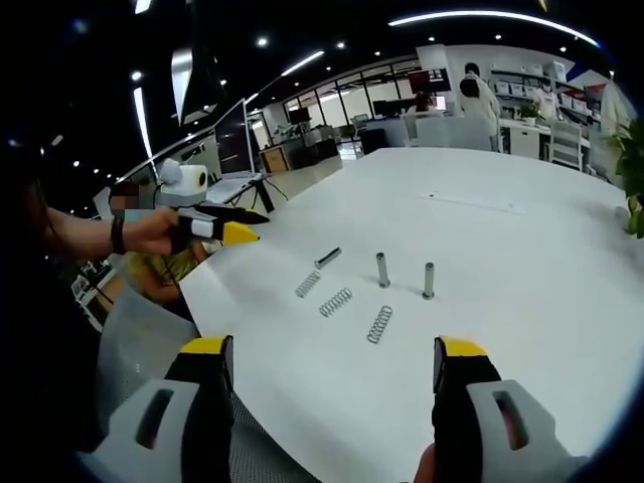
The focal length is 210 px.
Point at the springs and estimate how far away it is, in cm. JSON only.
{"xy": [334, 300], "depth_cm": 31.8}
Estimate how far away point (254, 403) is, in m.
0.201
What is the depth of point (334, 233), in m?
0.480
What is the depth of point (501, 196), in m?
0.416
